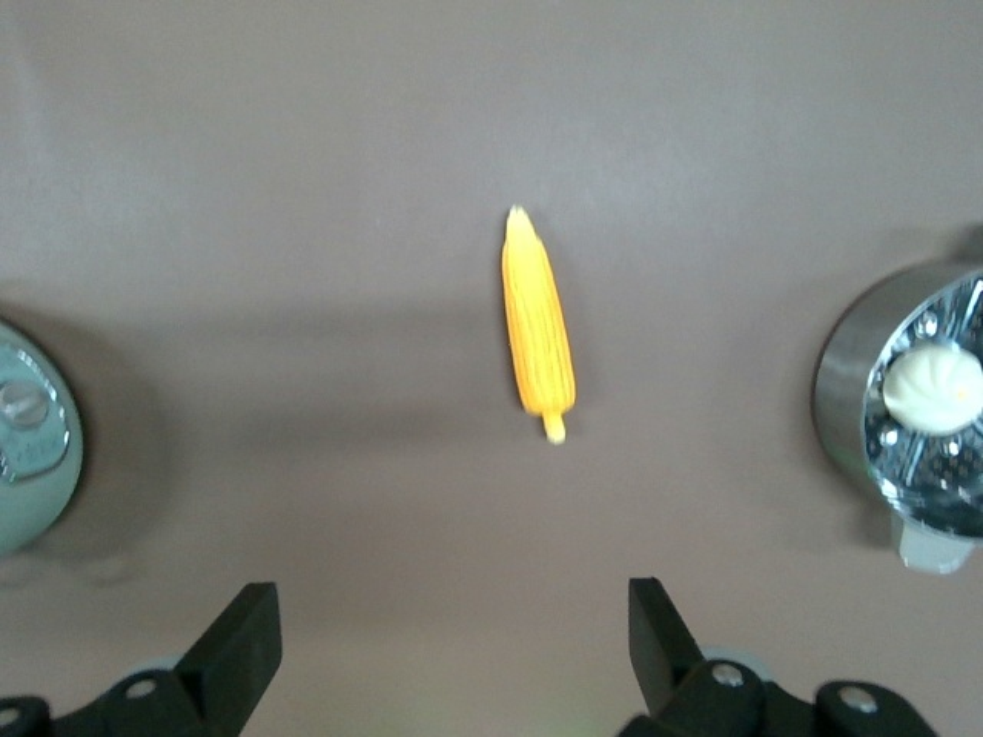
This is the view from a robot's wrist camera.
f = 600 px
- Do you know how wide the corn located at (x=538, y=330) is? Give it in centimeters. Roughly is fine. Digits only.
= 5
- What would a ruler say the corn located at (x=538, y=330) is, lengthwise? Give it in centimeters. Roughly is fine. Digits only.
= 21
